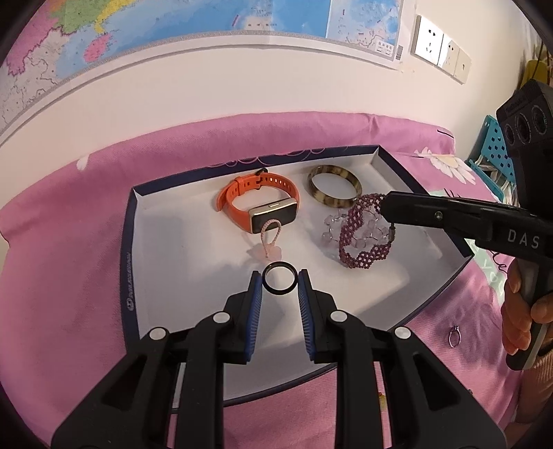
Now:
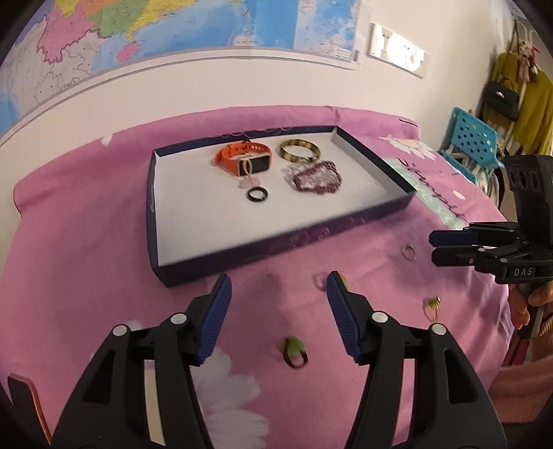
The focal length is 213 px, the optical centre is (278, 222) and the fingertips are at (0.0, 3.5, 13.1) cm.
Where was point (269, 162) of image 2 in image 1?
[295, 211]
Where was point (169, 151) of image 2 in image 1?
[155, 187]
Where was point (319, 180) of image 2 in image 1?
[364, 241]
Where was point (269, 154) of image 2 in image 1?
[295, 201]
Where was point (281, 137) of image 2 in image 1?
[310, 162]
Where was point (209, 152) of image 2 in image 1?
[211, 187]
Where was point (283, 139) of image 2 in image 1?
[312, 166]
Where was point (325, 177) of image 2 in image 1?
[371, 235]
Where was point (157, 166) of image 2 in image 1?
[138, 213]
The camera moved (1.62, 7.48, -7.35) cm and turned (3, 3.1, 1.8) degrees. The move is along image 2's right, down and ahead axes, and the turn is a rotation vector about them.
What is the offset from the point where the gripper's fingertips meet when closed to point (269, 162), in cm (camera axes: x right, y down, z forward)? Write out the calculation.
Same point in image 1: (295, 211)
Lens distortion: small
Without the rotation = (295, 211) rotated by (-3, -3.1, -1.8) degrees = (283, 222)
Shift in y = 222 - 162 = 60 px
Pixels from centre = 222 - 222 = 0 px
Depth = (focal length × move down - pixels from centre × move ahead) / shift = (213 × 7.48 - 0 × (-7.35)) / 60 = (1593.24 - 0) / 60 = 1593.24 / 60 = 26.6 cm
Right of the camera ≈ -1.2 cm
Down from the camera ≈ -7.8 cm
Offset = (right, down, depth) - fingertips = (-1.2, -7.8, 26.6) - (0.0, 3.5, 13.1) = (-1.2, -11.3, 13.5) cm
Between the fingers? no
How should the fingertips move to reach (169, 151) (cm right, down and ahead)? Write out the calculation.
Same point in image 1: (155, 187)
Lens distortion: too large to triangulate
Estimated depth ≈ 24.4 cm
Right of the camera ≈ -14.4 cm
Down from the camera ≈ -9.5 cm
Offset = (right, down, depth) - fingertips = (-14.4, -9.5, 24.4) - (0.0, 3.5, 13.1) = (-14.4, -13.0, 11.3) cm
Between the fingers? no
